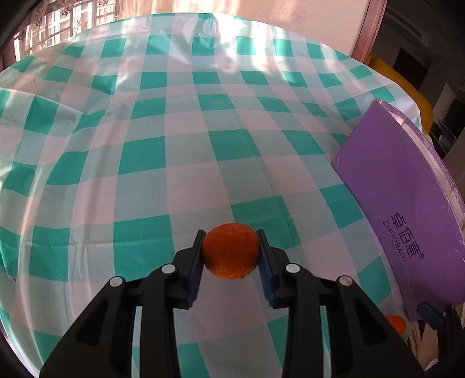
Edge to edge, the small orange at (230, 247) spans 3 cm.
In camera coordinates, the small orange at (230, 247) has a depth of 10 cm.
